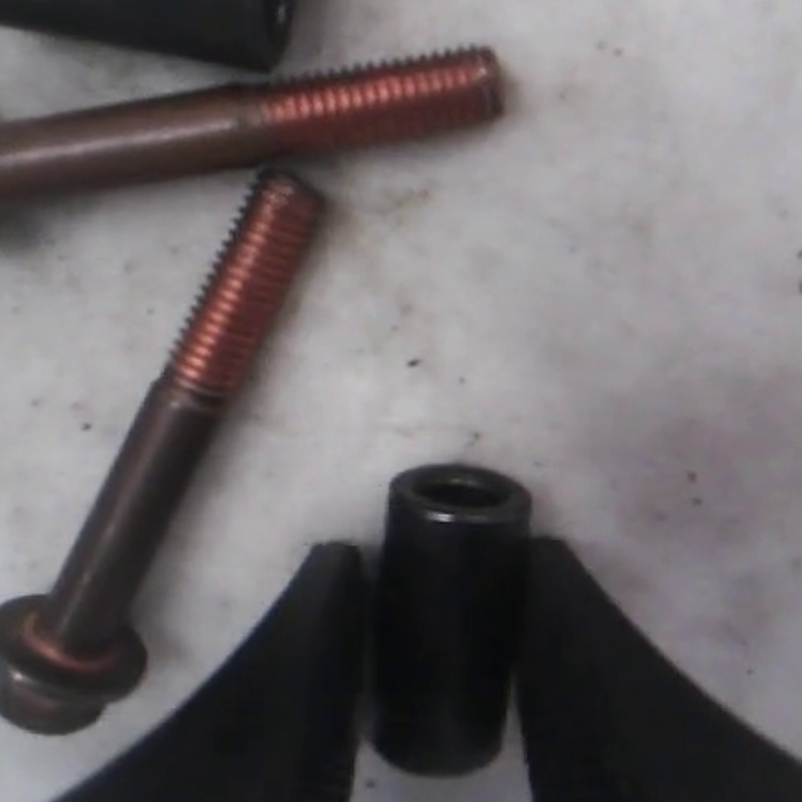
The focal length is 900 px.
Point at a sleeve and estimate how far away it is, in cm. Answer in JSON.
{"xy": [450, 620], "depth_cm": 10.4}
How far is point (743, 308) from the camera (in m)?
0.11
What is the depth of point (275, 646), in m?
0.09
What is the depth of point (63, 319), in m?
0.11
